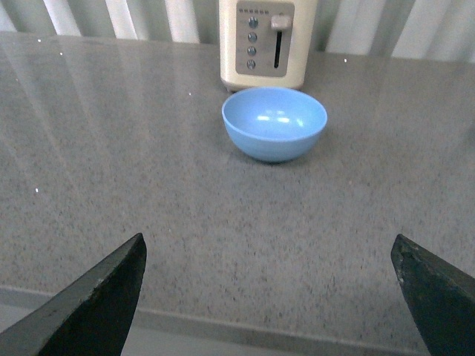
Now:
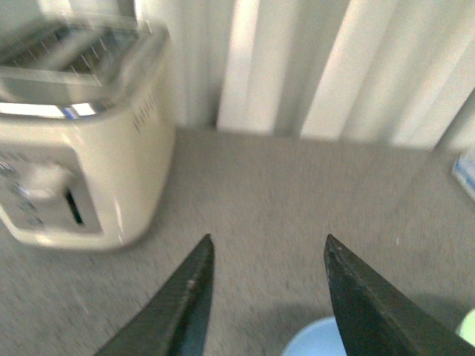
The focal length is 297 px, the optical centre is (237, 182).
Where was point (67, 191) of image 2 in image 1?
[279, 39]
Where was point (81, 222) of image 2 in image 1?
[273, 68]
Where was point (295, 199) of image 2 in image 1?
[390, 90]
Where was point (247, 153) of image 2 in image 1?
[348, 64]
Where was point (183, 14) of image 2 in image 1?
out of view
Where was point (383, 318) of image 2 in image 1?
on the gripper
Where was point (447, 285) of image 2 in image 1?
out of view
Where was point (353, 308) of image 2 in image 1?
on the gripper
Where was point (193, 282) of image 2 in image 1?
on the gripper
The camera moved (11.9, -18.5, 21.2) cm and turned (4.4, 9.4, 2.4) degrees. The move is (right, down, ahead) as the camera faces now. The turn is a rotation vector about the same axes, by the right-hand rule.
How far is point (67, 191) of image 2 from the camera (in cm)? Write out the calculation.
Same point in image 1: (279, 39)
Lens distortion: small
Corrected for the turn = (279, 39) rotated by (-4.4, -9.4, -2.4) degrees = (224, 67)
Shift in x = 224 - 67 = 157 px
Pixels from centre = 224 - 237 = -13 px
Depth = (focal length × move right - pixels from centre × move ahead) / shift = (297 × 11.9 - (-13) × 21.2) / 157 = (3534.3 - (-275.6)) / 157 = 3809.9 / 157 = 24.3 cm
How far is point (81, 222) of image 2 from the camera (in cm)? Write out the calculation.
Same point in image 1: (273, 68)
Lens distortion: small
Corrected for the turn = (273, 68) rotated by (-4.4, -9.4, -2.4) degrees = (220, 94)
Shift in x = 220 - 81 = 139 px
Pixels from centre = 220 - 237 = -17 px
Depth = (focal length × move right - pixels from centre × move ahead) / shift = (297 × 11.9 - (-17) × 21.2) / 139 = (3534.3 - (-360.4)) / 139 = 3894.7 / 139 = 28.0 cm
